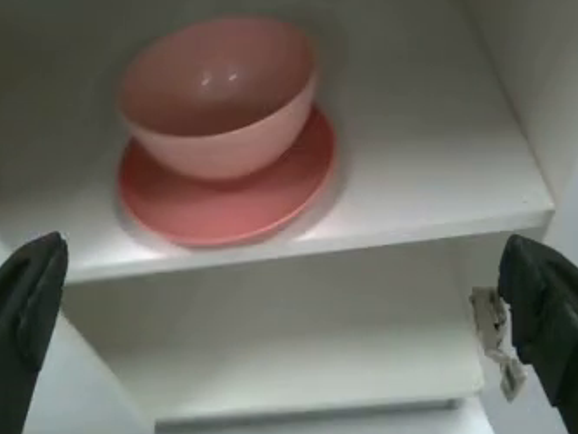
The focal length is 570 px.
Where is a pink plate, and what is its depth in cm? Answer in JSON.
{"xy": [198, 212], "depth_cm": 39.6}
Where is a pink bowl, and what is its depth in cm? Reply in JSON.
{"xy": [217, 92], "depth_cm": 44.4}
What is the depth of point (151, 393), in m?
0.650
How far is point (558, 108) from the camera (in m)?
0.352
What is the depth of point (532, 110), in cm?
38.5
